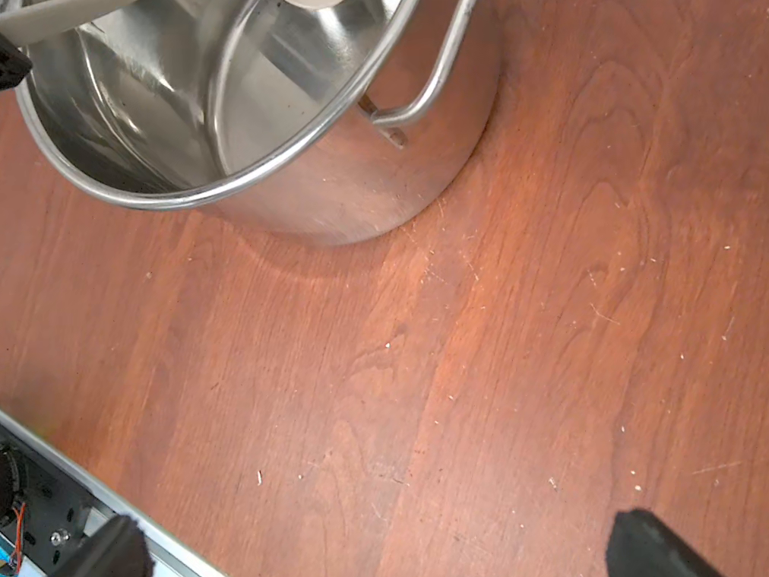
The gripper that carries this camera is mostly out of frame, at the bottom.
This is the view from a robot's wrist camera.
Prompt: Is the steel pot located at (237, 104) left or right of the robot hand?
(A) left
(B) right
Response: A

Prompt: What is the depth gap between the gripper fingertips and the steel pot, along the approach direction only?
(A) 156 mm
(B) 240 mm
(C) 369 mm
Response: C

